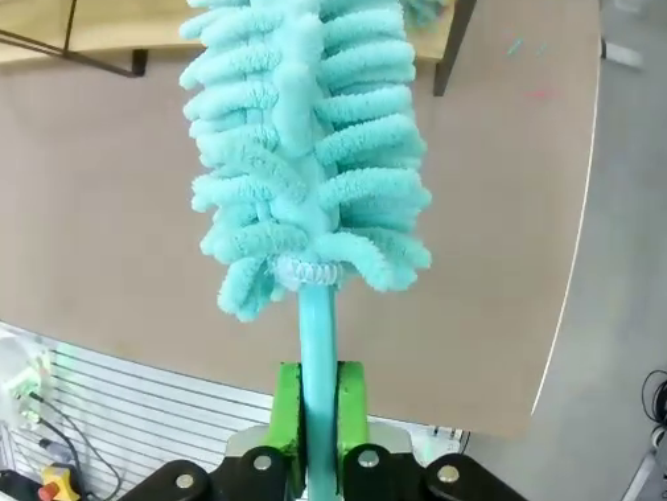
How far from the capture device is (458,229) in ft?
1.845

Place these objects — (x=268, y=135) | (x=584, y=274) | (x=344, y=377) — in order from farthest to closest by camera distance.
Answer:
1. (x=584, y=274)
2. (x=344, y=377)
3. (x=268, y=135)

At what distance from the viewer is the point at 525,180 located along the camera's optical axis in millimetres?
540

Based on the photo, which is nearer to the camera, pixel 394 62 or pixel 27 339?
pixel 394 62

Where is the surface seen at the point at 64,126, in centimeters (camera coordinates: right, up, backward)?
(-40.2, 19.0, -62.4)

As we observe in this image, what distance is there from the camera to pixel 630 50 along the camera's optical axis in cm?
117.3

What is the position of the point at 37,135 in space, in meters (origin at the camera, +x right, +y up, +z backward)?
(-0.460, 0.184, -0.635)

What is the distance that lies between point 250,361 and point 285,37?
0.572 meters

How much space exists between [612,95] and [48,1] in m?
1.430

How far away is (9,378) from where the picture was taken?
79.5cm

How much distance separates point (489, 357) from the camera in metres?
0.582

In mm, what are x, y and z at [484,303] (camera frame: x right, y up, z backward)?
(187, -64, -572)

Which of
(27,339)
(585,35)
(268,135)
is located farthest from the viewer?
(27,339)

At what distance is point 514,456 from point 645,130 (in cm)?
114.9

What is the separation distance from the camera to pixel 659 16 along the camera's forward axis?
114.3 centimetres

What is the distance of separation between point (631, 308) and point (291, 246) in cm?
156.4

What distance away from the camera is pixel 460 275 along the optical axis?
0.571 m

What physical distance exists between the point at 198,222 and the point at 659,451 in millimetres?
1684

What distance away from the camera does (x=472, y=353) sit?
584 mm

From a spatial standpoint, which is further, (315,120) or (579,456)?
(579,456)

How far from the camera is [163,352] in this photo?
654mm

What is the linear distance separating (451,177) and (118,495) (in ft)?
3.078

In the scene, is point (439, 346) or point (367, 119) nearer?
point (367, 119)
